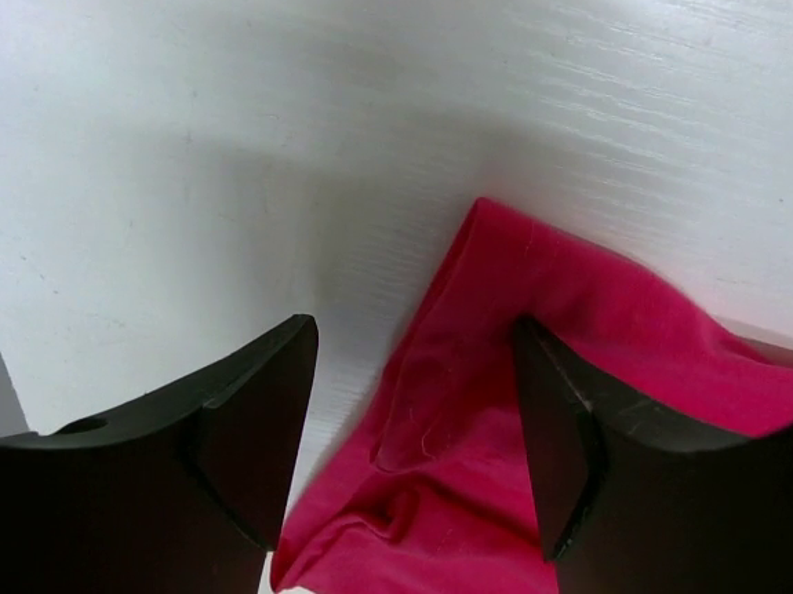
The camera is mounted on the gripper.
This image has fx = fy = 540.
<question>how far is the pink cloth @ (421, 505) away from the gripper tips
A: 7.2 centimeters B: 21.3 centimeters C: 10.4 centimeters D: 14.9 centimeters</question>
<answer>A</answer>
